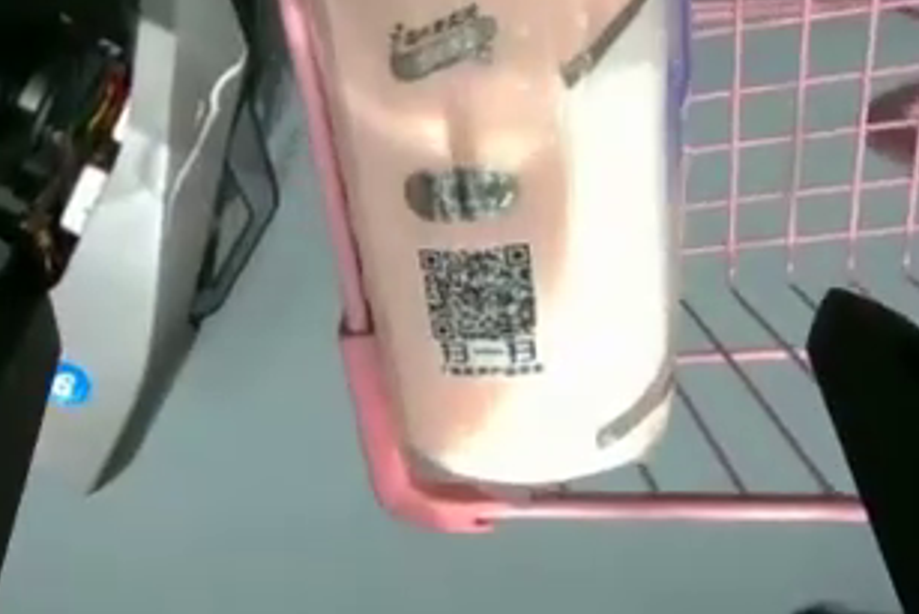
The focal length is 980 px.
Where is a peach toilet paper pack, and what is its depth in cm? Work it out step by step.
Location: (489, 121)
Endpoints: (331, 155), (678, 148)
Size in pixels = √((678 − 331)² + (155 − 148)²) = 347 px
True size ≈ 8.1 cm
Depth = focal length × true size / size in pixels = 980 × 8.1 / 347 = 22.9 cm
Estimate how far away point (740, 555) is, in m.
1.179
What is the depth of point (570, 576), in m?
1.223
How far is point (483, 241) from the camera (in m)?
0.229
